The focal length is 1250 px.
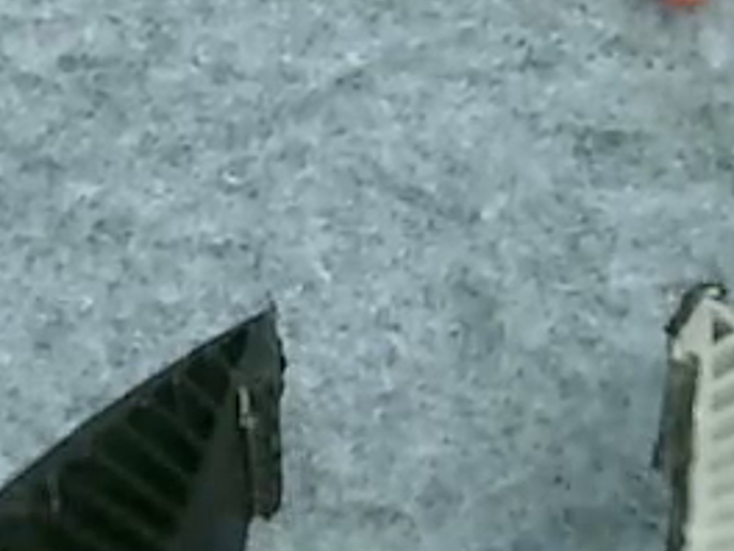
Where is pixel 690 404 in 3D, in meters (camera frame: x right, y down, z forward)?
(0.026, 0.010, 0.103)

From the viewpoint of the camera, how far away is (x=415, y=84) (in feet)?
0.44

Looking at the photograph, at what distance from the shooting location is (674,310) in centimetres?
13.8

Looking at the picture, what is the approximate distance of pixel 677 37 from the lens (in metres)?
0.13

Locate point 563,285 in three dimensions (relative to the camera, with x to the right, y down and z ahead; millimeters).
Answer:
(21, 1, 138)

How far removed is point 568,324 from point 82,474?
0.189ft

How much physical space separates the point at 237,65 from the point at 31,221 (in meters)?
0.03

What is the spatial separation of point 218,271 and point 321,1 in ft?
0.10

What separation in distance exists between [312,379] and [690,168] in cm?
4.7

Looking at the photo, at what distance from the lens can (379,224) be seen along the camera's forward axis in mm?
137

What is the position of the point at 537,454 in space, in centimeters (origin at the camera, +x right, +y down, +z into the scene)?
(1.9, 2.0, 14.3)

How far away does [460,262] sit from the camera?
13.8 centimetres

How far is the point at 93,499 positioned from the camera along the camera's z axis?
10.4 centimetres

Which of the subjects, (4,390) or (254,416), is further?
(4,390)

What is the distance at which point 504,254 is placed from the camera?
0.450 ft

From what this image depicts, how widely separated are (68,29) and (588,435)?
0.07 m

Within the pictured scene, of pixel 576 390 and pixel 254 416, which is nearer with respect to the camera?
pixel 254 416

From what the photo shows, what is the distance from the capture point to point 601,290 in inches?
5.43

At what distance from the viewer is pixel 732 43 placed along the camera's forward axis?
0.428 feet

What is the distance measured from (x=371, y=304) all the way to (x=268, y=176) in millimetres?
18
